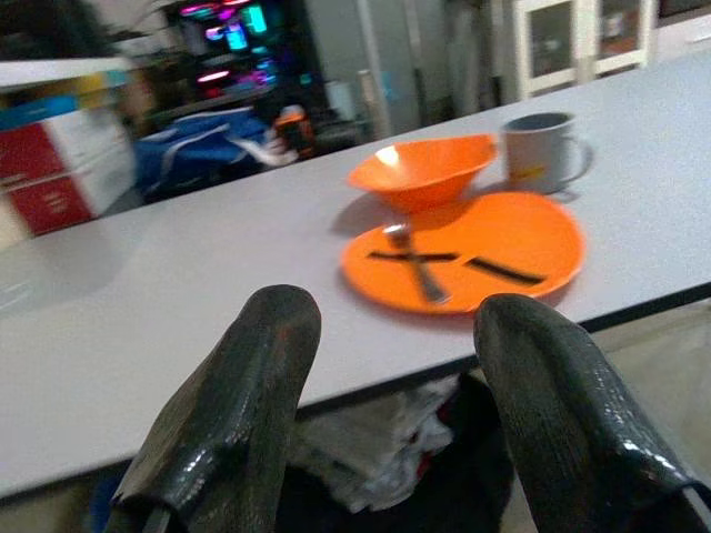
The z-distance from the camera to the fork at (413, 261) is 17.5 in.
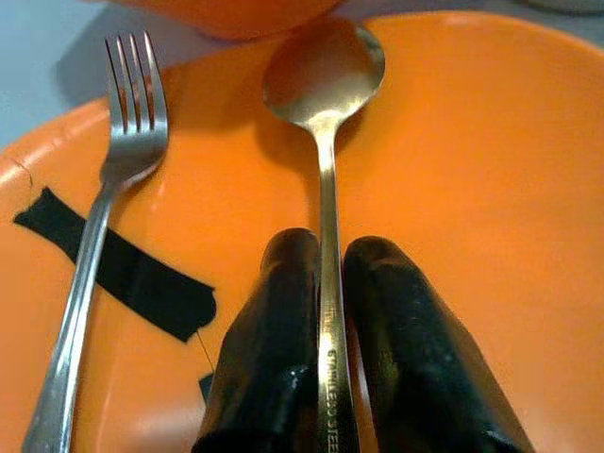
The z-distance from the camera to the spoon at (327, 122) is 4.6 in.
